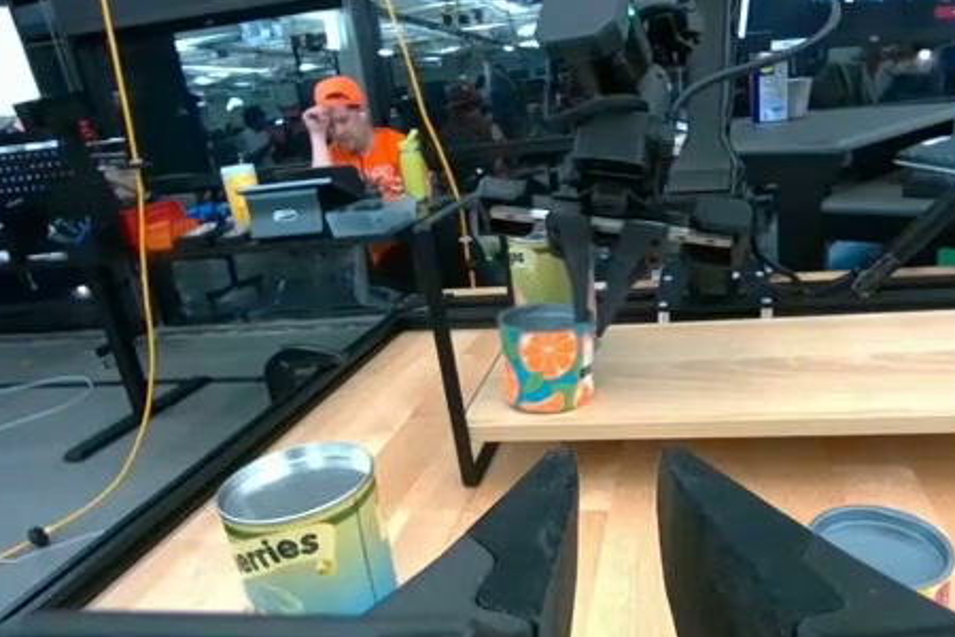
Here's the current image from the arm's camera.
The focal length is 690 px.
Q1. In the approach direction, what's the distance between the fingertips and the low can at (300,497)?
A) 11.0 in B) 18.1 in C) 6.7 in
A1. C

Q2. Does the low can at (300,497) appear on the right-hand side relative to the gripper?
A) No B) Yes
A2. A

